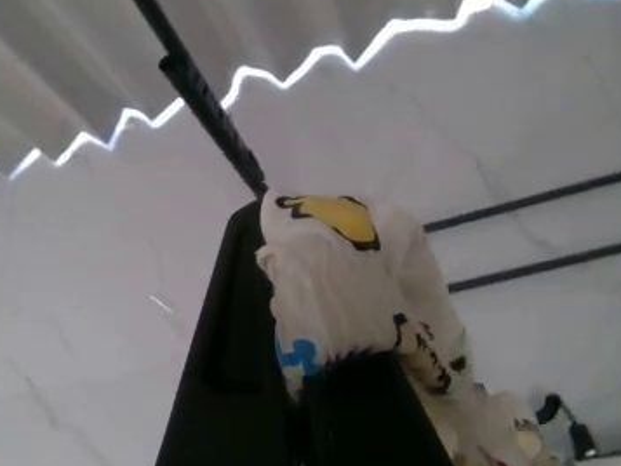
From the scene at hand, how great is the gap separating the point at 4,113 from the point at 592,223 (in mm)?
1430

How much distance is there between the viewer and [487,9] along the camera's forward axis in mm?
1445

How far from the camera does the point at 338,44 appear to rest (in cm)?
148.5

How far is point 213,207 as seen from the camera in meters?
1.416

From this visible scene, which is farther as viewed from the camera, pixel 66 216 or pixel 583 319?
pixel 66 216

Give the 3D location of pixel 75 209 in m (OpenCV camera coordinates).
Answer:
(-0.656, -0.065, 1.506)

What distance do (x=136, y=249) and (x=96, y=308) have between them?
181mm

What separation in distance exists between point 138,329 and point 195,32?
0.735 meters

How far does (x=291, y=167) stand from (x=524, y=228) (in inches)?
21.00

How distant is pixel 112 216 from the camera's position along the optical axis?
1.472m

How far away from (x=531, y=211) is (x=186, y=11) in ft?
2.859

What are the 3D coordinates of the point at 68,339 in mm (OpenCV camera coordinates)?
(-609, 271, 1354)

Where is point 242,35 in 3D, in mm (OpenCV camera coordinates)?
(-175, -499, 1425)

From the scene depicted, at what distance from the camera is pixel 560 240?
1195mm

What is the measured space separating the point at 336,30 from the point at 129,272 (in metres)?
0.804

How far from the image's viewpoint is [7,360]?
136.4 cm

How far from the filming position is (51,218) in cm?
151.4

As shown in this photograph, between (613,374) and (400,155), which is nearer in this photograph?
(613,374)

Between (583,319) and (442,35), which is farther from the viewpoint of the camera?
(442,35)

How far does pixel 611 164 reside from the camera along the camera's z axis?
4.056 ft

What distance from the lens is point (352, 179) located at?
136.3 cm
